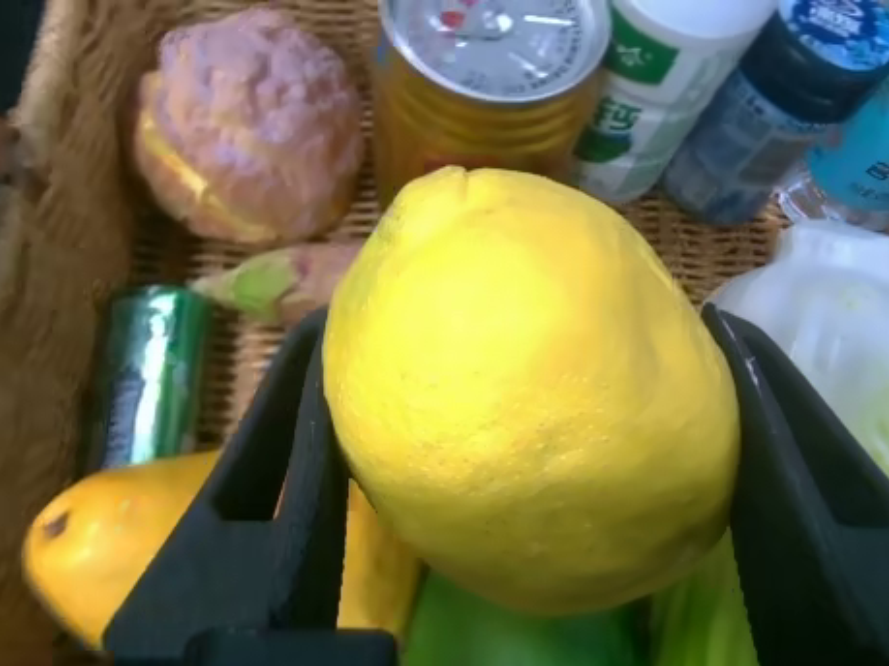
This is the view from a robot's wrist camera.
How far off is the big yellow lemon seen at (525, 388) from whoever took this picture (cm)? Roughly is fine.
8 centimetres or so.
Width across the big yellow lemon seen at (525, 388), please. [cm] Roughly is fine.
Roughly 8 centimetres.
